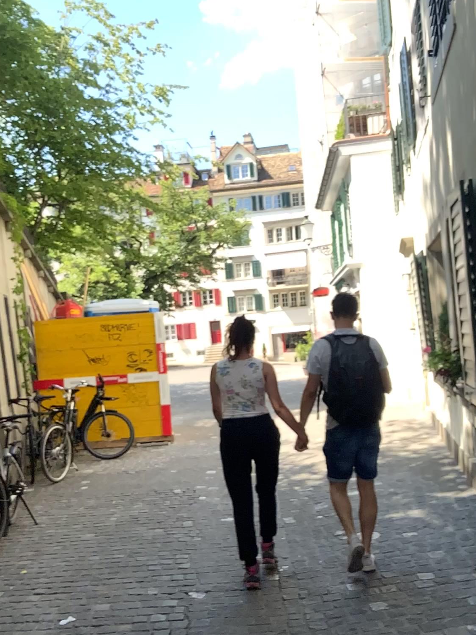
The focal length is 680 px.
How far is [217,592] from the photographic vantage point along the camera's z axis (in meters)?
4.07

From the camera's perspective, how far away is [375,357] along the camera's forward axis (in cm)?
408

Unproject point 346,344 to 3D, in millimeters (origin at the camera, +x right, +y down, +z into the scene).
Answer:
(658, 166, 4086)

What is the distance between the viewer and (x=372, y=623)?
3.41m

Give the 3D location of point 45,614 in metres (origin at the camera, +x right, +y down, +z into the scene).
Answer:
(-1.10, 1.70, 3.88)

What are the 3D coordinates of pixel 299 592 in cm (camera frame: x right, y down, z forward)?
(36, 164, 398)

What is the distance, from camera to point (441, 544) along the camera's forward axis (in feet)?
14.6

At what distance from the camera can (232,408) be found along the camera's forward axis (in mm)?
4309

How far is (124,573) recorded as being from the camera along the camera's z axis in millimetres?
4506

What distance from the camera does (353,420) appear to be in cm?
408

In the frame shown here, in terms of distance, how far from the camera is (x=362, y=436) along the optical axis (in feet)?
13.6

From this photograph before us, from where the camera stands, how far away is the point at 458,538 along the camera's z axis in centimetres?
453
